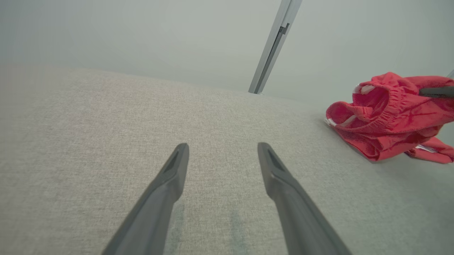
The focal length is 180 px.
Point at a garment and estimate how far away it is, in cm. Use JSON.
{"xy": [387, 117], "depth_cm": 24.5}
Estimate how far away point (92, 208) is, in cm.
12.5
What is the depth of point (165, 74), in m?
0.588
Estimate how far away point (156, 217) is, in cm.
6.3
